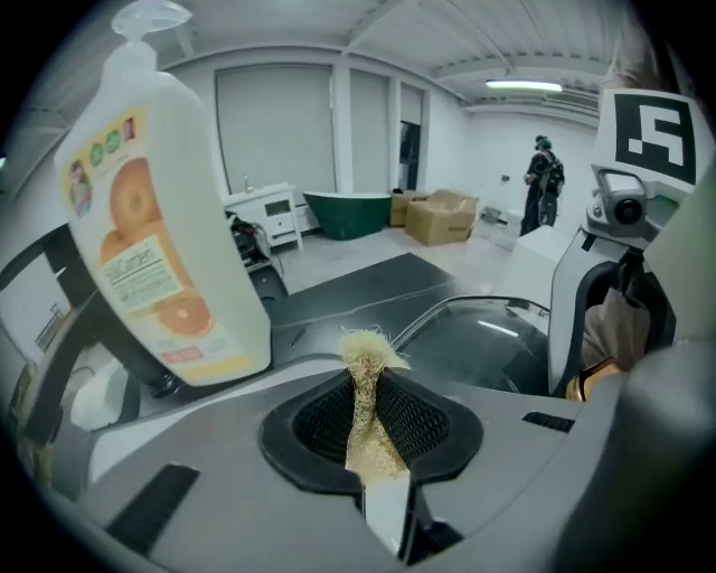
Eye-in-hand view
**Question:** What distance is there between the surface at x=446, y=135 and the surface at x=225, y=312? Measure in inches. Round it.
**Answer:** 181 in

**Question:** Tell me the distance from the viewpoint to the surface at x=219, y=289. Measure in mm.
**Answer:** 81 mm

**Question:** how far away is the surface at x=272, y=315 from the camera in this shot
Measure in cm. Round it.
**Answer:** 19 cm

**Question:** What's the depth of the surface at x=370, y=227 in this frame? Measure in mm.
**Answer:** 2462 mm

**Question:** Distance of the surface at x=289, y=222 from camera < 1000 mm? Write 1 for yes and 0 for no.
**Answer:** 0

